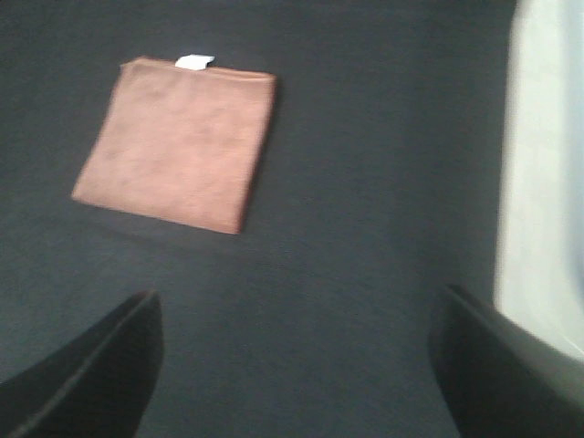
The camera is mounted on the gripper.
is the camera less than 0.2 meters away from the point at (245, 172)
Yes or no? -> No.
is the camera less than 0.88 meters away from the point at (195, 248)
Yes or no? -> Yes.
is the camera less than 0.27 meters away from the point at (286, 282)
Yes or no? -> No.
is the camera less than 0.8 meters away from the point at (531, 152)
Yes or no? -> Yes.
is the camera less than 0.7 meters away from the point at (11, 245)
Yes or no? -> Yes.
is the camera less than 0.8 meters away from the point at (477, 35)
Yes or no? -> Yes.
